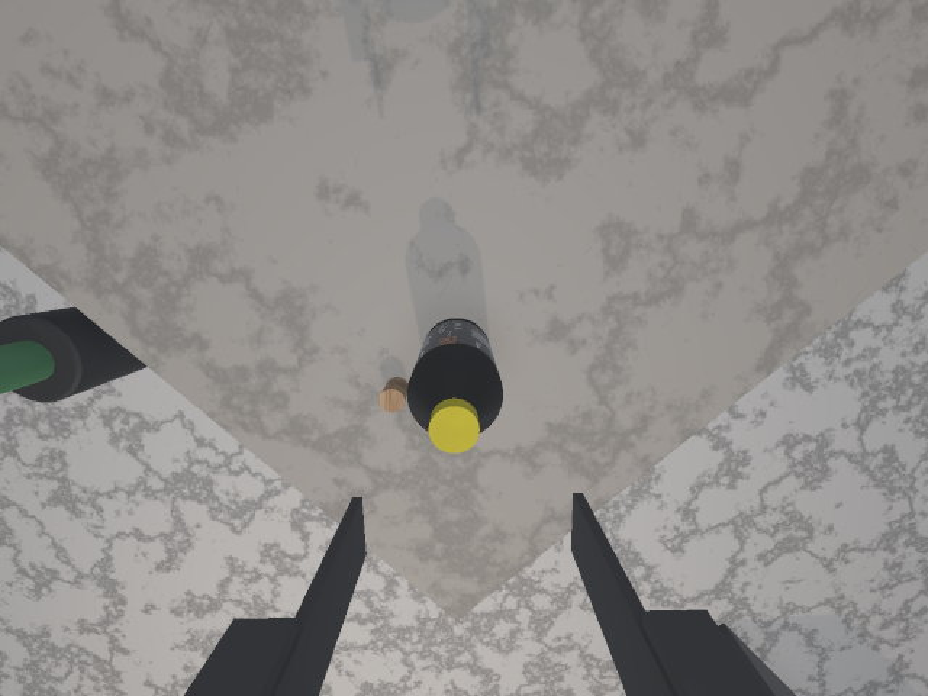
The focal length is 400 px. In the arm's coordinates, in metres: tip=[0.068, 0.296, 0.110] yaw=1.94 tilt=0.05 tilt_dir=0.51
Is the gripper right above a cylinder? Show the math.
Cylinder: pixel (393, 395)
Where the gripper would land: (464, 411)
Offset right in the picture ~ -0.069 m
Offset up in the picture ~ -0.045 m (measured in the arm's xy plane; from this camera angle, the point appears above the landing spot)
Picture right, in the arm's axes = (cos(yaw), sin(yaw)) = (cos(1.94), sin(1.94)) = (-0.361, 0.933)
Picture up, in the arm's axes = (-sin(yaw), cos(yaw)) = (-0.933, -0.361)
Move = offset right * picture right + offset up * picture up = -0.069 * (-0.361, 0.933) + (-0.045) * (-0.933, -0.361) = (0.067, -0.048) m
New position = tip + move = (0.068, 0.296) + (0.067, -0.048) = (0.135, 0.248) m
Distance to move = sqrt(0.067**2 + (-0.048)**2) = 0.082 m
Lined up (within 0.02 m)? 0.082 >= 0.02, so no
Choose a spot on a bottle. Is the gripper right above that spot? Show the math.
Bottle: pixel (456, 384)
Where the gripper would land: (464, 411)
Offset right in the picture ~ -0.005 m
Offset up in the picture ~ 0.006 m
Picture right, in the arm's axes = (cos(yaw), sin(yaw)) = (cos(1.94), sin(1.94)) = (-0.361, 0.933)
Picture up, in the arm's axes = (-sin(yaw), cos(yaw)) = (-0.933, -0.361)
Move = offset right * picture right + offset up * picture up = -0.005 * (-0.361, 0.933) + 0.006 * (-0.933, -0.361) = (-0.004, -0.007) m
New position = tip + move = (0.068, 0.296) + (-0.004, -0.007) = (0.064, 0.289) m
Distance to move = sqrt((-0.004)**2 + (-0.007)**2) = 0.008 m
Lined up (within 0.02 m)? 0.008 < 0.02, so yes
